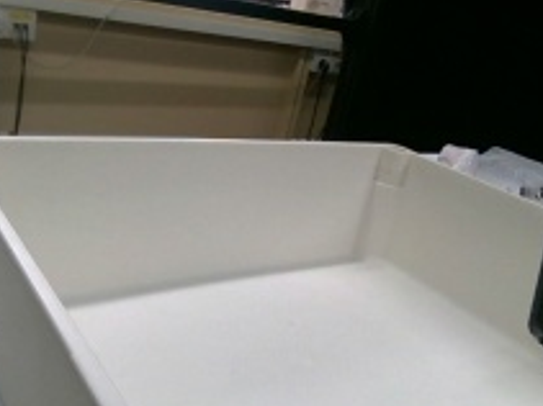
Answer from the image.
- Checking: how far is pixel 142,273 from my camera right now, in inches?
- 11.8in
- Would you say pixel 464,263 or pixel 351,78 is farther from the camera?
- pixel 351,78
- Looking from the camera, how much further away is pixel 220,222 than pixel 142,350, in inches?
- 2.5in
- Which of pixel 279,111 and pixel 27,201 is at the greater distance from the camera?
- pixel 279,111
